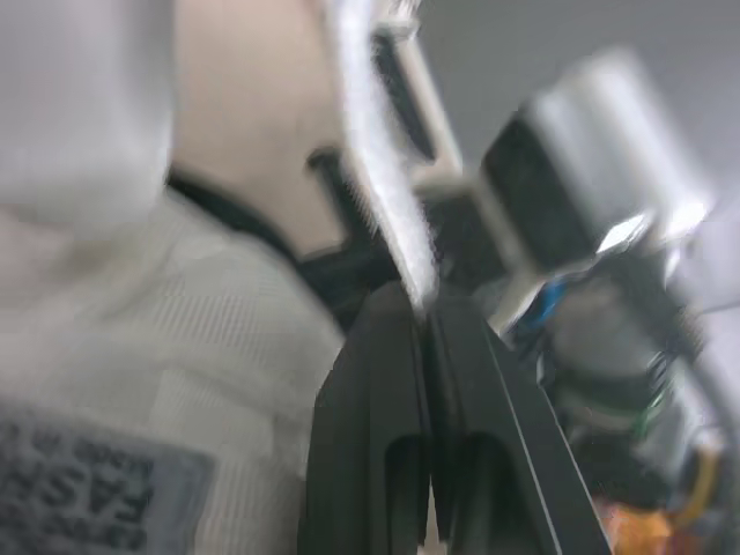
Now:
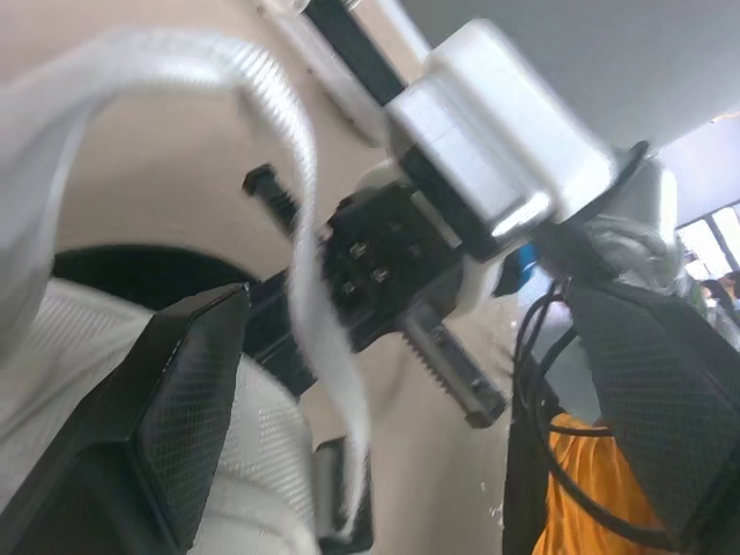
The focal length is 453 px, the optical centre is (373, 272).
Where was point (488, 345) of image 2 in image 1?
hidden
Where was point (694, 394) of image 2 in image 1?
on the gripper
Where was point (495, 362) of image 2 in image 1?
hidden
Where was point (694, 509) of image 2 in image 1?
on the gripper
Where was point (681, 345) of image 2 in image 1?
on the gripper
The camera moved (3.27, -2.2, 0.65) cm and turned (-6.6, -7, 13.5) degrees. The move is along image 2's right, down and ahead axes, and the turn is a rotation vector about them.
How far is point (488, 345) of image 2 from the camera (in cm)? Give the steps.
Same point in image 1: hidden, so can't triangulate
Estimated depth ≈ 34.8 cm
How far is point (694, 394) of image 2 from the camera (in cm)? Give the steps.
Same point in image 1: it moves with the camera, so can't triangulate
Estimated depth ≈ 6.2 cm
